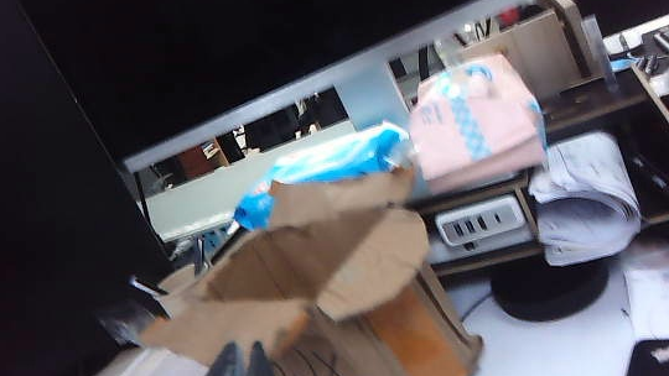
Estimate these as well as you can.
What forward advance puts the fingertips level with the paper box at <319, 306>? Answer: approximately 20.1 centimetres
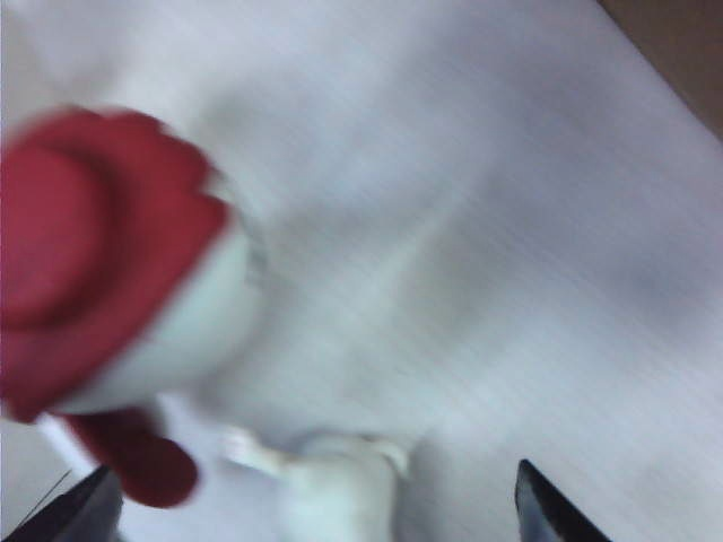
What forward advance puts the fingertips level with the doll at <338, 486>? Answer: approximately 2.5 centimetres
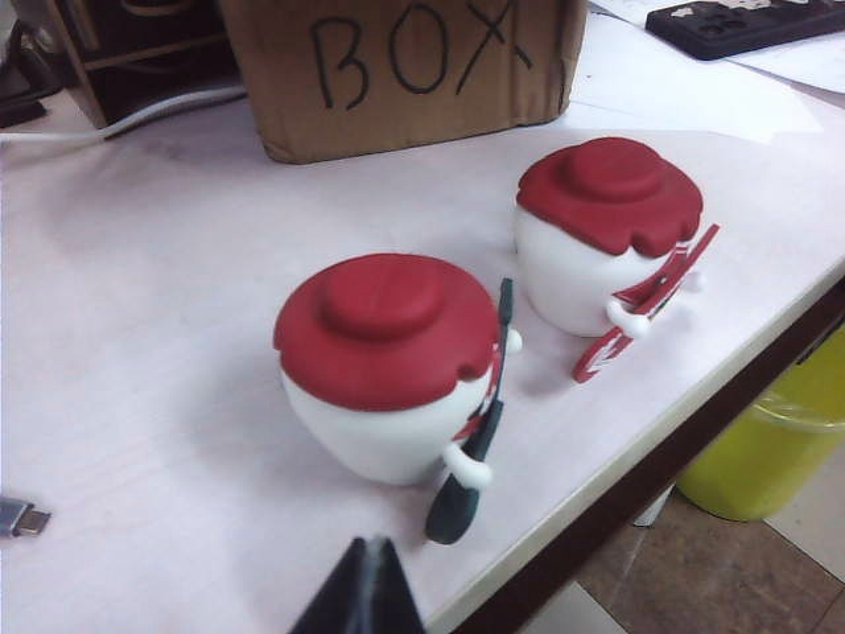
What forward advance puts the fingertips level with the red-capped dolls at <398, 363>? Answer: approximately 6.7 centimetres
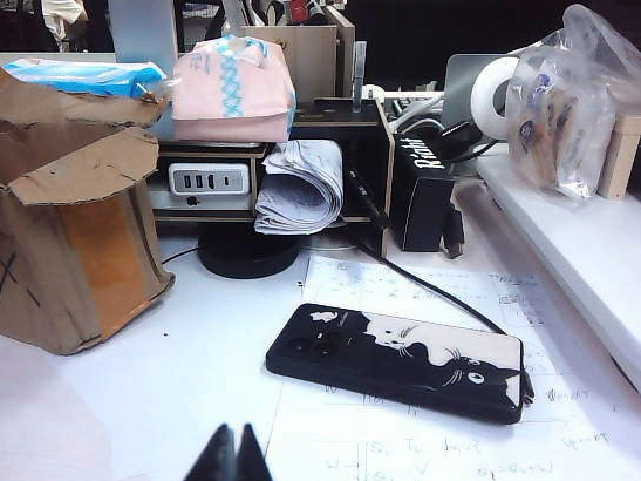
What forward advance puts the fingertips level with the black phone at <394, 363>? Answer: approximately 19.7 centimetres
